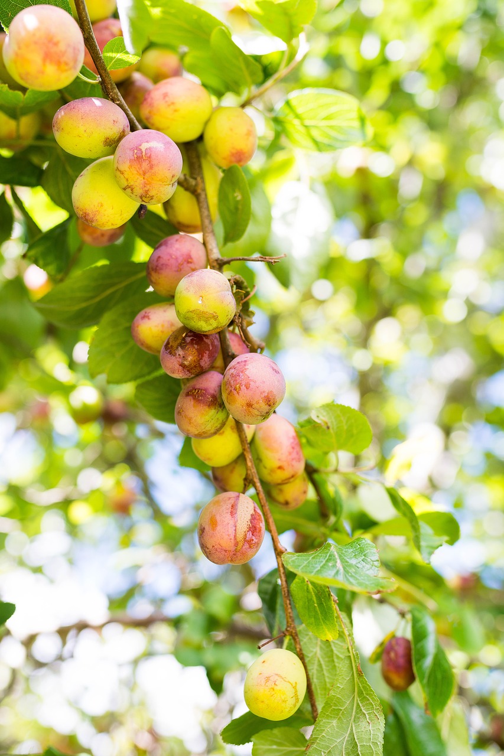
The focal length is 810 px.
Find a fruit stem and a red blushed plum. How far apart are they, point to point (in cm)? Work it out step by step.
Fruit stem: pixel (240, 427), depth ≈ 40.2 cm
Red blushed plum: pixel (90, 127), depth ≈ 35.9 cm
Gap across the image ≈ 15.1 cm
Depth gap = 40.2 - 35.9 = 4.3 cm
Distance = √(gap across the image² + depth gap²) = √(15.1² + 4.3²) = 15.7 cm
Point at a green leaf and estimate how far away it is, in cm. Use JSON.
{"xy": [91, 293], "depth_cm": 47.9}
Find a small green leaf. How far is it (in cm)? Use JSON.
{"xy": [431, 661], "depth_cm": 47.8}
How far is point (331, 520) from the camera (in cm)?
50.9
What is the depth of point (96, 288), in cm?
47.7
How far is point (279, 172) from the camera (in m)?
0.63
